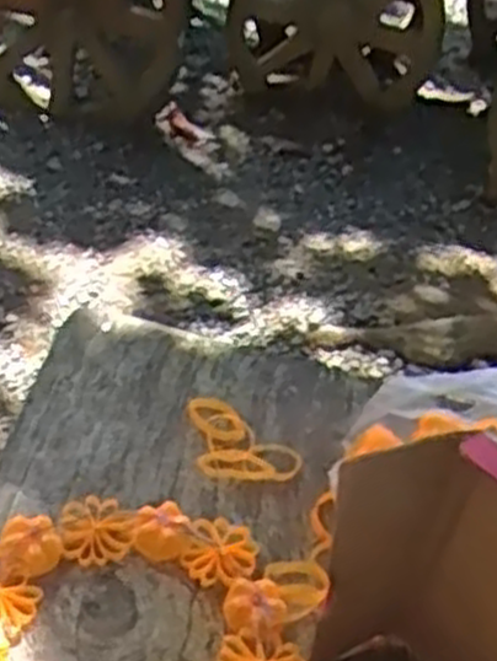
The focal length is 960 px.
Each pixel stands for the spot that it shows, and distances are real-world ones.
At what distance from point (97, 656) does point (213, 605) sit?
3.98 inches

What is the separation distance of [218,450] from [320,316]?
152.1 cm

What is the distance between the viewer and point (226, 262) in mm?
2549

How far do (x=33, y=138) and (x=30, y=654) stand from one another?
93.40 inches

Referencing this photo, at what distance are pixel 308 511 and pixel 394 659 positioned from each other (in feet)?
0.492

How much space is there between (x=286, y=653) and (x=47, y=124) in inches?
94.68

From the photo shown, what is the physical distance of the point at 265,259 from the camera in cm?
257.3

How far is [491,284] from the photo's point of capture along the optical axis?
2605 mm

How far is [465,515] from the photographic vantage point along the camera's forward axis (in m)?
0.568

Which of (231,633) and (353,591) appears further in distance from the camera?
(231,633)

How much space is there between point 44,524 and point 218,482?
0.180 metres

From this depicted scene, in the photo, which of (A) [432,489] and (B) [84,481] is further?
(B) [84,481]

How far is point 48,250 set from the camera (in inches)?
96.47

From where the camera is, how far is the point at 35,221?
101.67 inches

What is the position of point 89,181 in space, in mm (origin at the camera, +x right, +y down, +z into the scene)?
(-461, -431, 2778)

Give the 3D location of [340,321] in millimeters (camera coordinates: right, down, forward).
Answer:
(222, -21, 2388)

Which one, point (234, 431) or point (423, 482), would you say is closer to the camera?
point (423, 482)

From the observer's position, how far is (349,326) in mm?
2371

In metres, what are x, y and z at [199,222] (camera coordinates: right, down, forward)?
(-0.139, -0.301, 2.728)

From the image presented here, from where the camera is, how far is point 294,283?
2491 millimetres

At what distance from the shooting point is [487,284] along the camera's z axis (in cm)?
258.8

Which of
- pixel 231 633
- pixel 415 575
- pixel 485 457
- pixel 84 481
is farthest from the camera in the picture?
pixel 84 481

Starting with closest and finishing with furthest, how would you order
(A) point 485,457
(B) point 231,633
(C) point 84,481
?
(A) point 485,457, (B) point 231,633, (C) point 84,481
